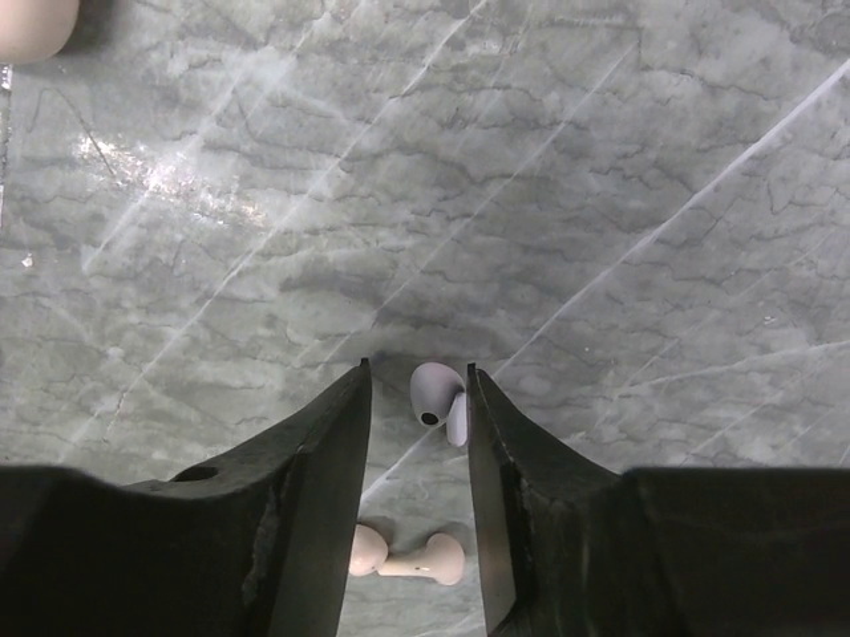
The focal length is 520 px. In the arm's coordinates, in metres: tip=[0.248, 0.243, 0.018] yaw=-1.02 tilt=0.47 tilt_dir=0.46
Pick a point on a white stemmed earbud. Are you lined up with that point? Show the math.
White stemmed earbud: at (438, 392)
Spot straight below the gripper: (415, 368)
Offset right in the image ≈ 0.007 m
Offset up in the image ≈ -0.006 m
Image right, in the arm's axes = (cos(yaw), sin(yaw)) = (cos(-1.02), sin(-1.02)) = (0.523, -0.852)
Image up, in the arm's axes = (-sin(yaw), cos(yaw)) = (0.852, 0.523)
Move = offset right * image right + offset up * image up = 0.007 * (0.523, -0.852) + (-0.006) * (0.852, 0.523) = (-0.001, -0.009) m
Goal = tip + move = (0.248, 0.243) + (-0.001, -0.009) = (0.247, 0.234) m
Distance to move = sqrt((-0.001)^2 + (-0.009)^2) = 0.009 m
Lined up (within 0.02 m)? 0.009 < 0.02, so yes
